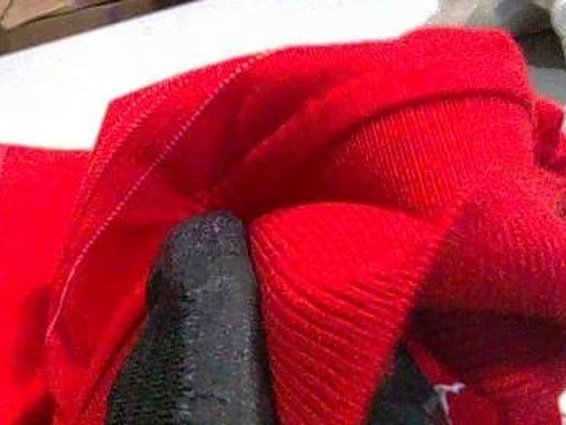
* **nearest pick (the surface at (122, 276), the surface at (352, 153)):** the surface at (352, 153)
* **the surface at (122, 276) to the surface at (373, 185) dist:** 50 millimetres
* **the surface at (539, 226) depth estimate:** 71 millimetres
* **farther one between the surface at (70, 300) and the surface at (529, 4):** the surface at (529, 4)
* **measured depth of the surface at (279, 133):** 87 millimetres
